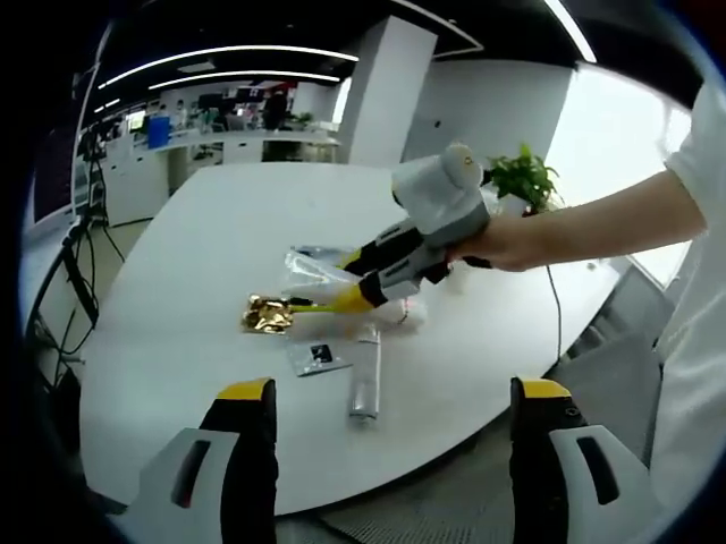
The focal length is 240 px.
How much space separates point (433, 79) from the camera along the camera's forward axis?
2.582 m

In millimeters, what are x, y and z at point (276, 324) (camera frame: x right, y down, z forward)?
(-132, 54, 263)

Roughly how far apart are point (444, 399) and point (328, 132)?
16.703 ft

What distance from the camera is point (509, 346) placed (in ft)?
1.068

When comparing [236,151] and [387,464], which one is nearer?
[387,464]

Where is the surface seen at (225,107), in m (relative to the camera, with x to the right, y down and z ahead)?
(-3.071, -3.286, 2.873)

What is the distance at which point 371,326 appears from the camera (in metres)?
0.295

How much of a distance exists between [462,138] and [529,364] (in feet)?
9.858

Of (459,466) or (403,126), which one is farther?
(403,126)

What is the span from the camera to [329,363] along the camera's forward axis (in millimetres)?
240

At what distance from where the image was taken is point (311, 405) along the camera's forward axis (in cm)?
19.8

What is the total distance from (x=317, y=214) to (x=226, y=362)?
40.7cm

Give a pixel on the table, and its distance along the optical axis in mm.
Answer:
(204,340), 210 mm

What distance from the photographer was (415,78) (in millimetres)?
2079

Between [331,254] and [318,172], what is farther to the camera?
[318,172]

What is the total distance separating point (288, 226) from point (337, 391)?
1.193ft

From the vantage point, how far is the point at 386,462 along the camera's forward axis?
16.7cm

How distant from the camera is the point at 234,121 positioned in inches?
93.01
